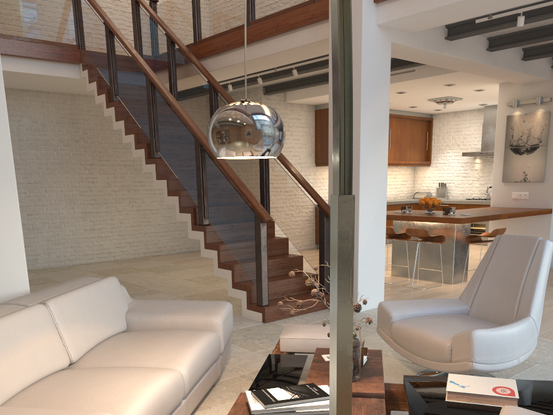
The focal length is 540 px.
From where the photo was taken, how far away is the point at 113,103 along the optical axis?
24.9 ft

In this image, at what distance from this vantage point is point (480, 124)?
12137mm

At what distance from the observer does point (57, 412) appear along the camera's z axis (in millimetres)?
2117

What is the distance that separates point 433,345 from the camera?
131 inches

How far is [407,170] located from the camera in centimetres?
1324

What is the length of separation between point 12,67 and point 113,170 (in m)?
2.72

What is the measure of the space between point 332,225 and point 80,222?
9.87 metres

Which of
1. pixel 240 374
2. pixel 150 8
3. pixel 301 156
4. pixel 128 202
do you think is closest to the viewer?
pixel 240 374

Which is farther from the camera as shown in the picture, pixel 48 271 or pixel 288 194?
pixel 48 271

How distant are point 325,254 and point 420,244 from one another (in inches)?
86.3

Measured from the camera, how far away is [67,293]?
328 centimetres

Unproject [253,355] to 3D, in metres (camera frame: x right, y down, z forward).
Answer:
(-0.19, 1.20, 4.34)

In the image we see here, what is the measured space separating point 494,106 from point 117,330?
10.1m

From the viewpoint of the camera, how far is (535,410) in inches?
93.8

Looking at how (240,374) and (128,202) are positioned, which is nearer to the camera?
(240,374)

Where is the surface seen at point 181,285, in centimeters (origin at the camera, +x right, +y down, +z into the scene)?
(-131, 108, 747)

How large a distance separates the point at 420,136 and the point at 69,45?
7.76 meters

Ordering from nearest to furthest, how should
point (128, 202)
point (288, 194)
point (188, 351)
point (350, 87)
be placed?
point (350, 87), point (188, 351), point (288, 194), point (128, 202)

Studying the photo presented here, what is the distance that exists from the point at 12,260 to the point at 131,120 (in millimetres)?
4143

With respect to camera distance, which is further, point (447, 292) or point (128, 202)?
point (128, 202)

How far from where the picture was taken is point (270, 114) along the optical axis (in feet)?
7.34

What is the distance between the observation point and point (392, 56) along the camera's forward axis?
659cm

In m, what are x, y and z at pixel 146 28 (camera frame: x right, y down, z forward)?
(-1.91, -2.58, 8.68)
